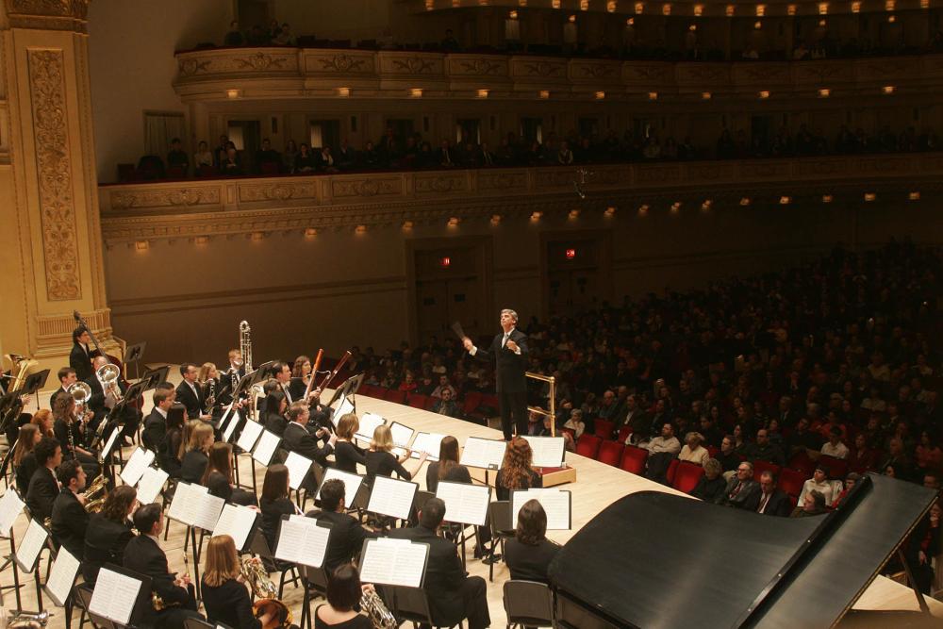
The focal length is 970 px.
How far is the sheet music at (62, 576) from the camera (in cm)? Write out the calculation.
Edge pixels: (70, 553), (53, 603)
Real size ~ 33.1 cm
Size in pixels = sqrt((70 - 53)**2 + (603 - 553)**2) = 53 px
Depth = focal length * real size / size in pixels = 970 * 33.1 / 53 = 605.8 cm
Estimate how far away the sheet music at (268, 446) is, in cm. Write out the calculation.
Edge pixels: (272, 433), (259, 463)
Real size ~ 29.0 cm
Size in pixels = sqrt((272 - 259)**2 + (463 - 433)**2) = 33 px
Depth = focal length * real size / size in pixels = 970 * 29.0 / 33 = 852.4 cm
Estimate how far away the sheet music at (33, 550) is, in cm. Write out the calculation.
Edge pixels: (40, 525), (20, 569)
Real size ~ 32.2 cm
Size in pixels = sqrt((40 - 20)**2 + (569 - 525)**2) = 48 px
Depth = focal length * real size / size in pixels = 970 * 32.2 / 48 = 650.7 cm
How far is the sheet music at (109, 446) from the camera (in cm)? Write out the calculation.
Edge pixels: (120, 426), (99, 462)
Real size ~ 36.0 cm
Size in pixels = sqrt((120 - 99)**2 + (462 - 426)**2) = 42 px
Depth = focal length * real size / size in pixels = 970 * 36.0 / 42 = 831.4 cm
